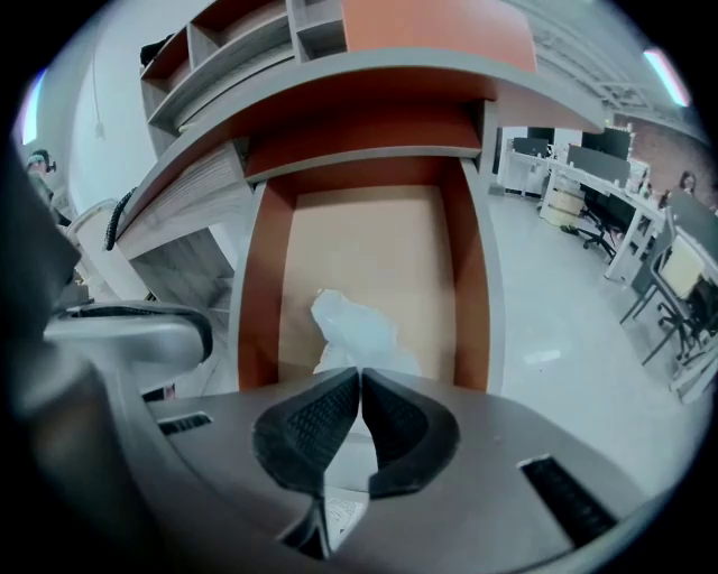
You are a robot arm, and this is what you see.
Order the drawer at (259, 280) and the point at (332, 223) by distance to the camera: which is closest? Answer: the drawer at (259, 280)
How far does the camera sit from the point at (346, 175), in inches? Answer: 6.2 inches
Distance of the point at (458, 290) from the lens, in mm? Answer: 136 millimetres
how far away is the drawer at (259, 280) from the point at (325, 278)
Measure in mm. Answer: 60 millimetres
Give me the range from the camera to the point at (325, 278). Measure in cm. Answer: 16.1 centimetres
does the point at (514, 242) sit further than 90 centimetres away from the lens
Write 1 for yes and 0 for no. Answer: 1
